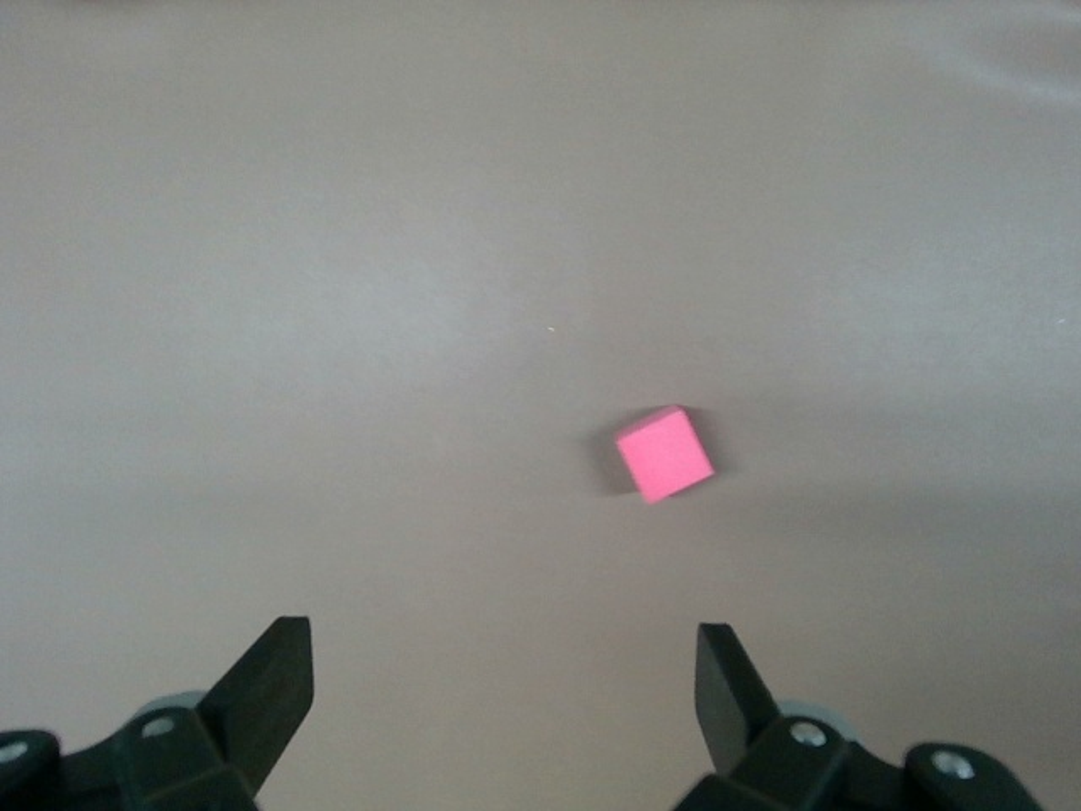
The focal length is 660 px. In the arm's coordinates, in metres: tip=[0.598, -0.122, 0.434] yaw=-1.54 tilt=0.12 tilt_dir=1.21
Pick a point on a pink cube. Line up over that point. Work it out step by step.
Pink cube: at (662, 451)
Going straight down, the gripper lands at: (587, 458)
Gap right in the picture ~ 0.065 m
Gap up in the picture ~ 0.012 m
Picture right, in the arm's axes = (cos(yaw), sin(yaw)) = (cos(-1.54), sin(-1.54)) = (0.031, -1.000)
Picture up, in the arm's axes = (-sin(yaw), cos(yaw)) = (1.000, 0.031)
Move = gap right * picture right + gap up * picture up = 0.065 * (0.031, -1.000) + 0.012 * (1.000, 0.031) = (0.014, -0.065) m
Target = tip + move = (0.598, -0.122) + (0.014, -0.065) = (0.612, -0.187) m
Length of the move = sqrt(0.014**2 + (-0.065)**2) = 0.066 m
Already lined up (within 0.02 m)? 0.066 >= 0.02, so no
